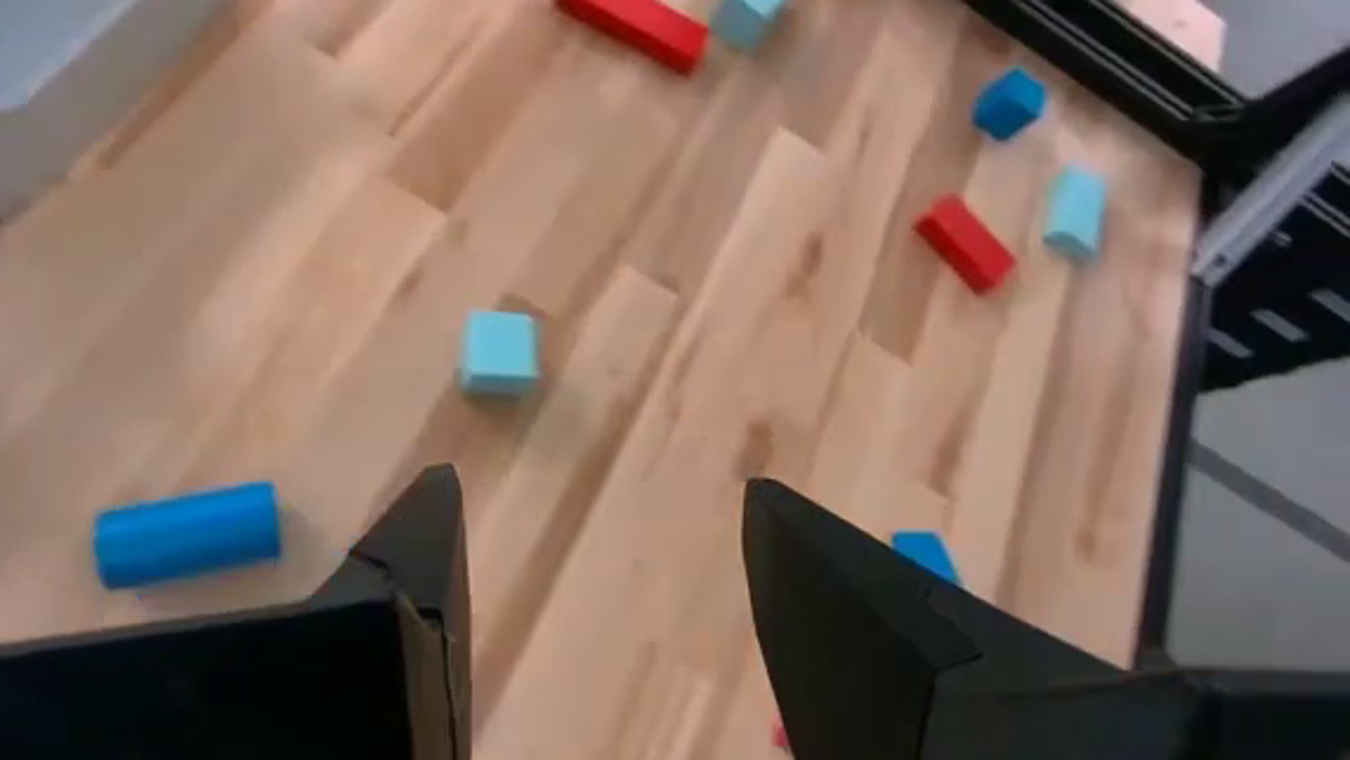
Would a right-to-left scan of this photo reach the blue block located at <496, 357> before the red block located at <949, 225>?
no
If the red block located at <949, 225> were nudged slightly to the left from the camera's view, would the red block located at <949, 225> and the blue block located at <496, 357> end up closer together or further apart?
closer together
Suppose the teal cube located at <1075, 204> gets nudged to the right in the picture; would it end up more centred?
no
